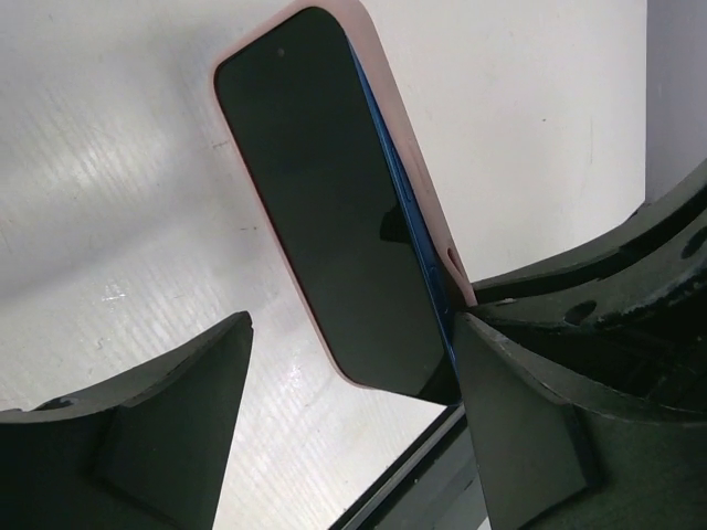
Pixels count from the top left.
Q: Would the hand remain short of the salmon-pink phone case @ (393, 116) following a 3 in forward move along its axis? Reply YES or NO.
A: NO
Q: Work out how far the bare phone @ (307, 96) is from the camera's viewpoint. In inches, please. Roughly is fine.
A: 5
Q: In this wrist-cam shot, is the salmon-pink phone case @ (393, 116) right of the fingers? Reply YES or NO.
A: YES
